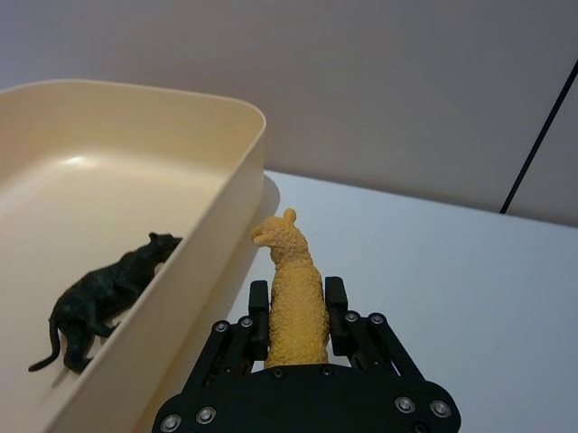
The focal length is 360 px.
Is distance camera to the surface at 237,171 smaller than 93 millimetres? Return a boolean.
false
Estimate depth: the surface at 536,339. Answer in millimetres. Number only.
237
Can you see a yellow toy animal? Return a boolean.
true
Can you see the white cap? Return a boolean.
false
